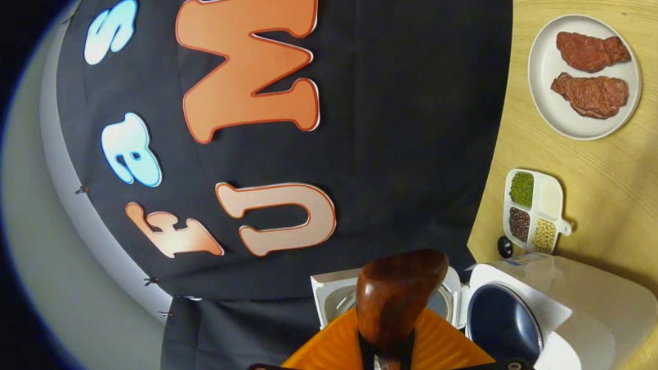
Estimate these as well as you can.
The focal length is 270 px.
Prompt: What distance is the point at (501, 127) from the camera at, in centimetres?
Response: It's 47.4 centimetres away.

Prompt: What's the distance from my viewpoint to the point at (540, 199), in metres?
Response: Close to 0.348 metres.

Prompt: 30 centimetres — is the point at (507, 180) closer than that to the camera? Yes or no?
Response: no

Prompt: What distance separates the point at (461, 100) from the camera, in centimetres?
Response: Depth: 50.0 centimetres.

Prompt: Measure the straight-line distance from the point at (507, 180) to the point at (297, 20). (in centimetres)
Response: They're about 56.1 centimetres apart.

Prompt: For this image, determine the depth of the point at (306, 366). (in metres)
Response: 0.076 metres or so.

